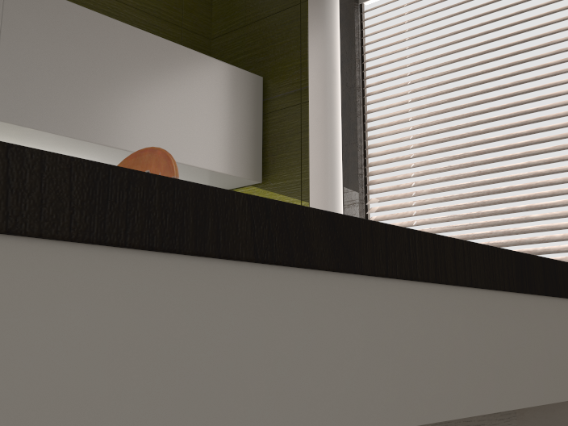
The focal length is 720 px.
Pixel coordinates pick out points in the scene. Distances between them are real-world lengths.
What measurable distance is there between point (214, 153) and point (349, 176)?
0.52 m

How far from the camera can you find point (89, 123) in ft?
7.28

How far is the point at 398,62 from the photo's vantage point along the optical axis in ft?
38.7

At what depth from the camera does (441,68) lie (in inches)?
468

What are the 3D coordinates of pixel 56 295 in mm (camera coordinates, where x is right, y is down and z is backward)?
(-137, 50, -443)

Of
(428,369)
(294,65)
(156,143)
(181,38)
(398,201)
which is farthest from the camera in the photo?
(398,201)

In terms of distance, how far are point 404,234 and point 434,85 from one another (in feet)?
6.24

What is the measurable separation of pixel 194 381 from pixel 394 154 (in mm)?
11180

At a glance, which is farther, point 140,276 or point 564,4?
point 564,4

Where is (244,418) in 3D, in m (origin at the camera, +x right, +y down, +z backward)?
(-0.03, 0.15, -0.54)

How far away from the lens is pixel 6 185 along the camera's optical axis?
0.42m

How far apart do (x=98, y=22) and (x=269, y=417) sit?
197 centimetres

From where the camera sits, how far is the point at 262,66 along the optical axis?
113 inches

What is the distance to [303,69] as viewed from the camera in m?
2.71

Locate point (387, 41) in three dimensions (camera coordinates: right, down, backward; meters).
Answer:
(1.74, -2.88, -11.84)

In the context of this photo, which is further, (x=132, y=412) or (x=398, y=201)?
(x=398, y=201)

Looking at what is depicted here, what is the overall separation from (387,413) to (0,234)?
404 mm

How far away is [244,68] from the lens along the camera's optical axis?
9.66 ft

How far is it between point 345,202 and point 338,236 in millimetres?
2049

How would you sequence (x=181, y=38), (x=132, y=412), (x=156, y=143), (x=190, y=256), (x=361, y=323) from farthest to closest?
(x=181, y=38), (x=156, y=143), (x=361, y=323), (x=190, y=256), (x=132, y=412)

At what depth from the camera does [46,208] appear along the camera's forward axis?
17.3 inches

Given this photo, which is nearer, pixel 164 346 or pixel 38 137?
pixel 164 346

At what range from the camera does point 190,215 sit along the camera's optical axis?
1.71 feet
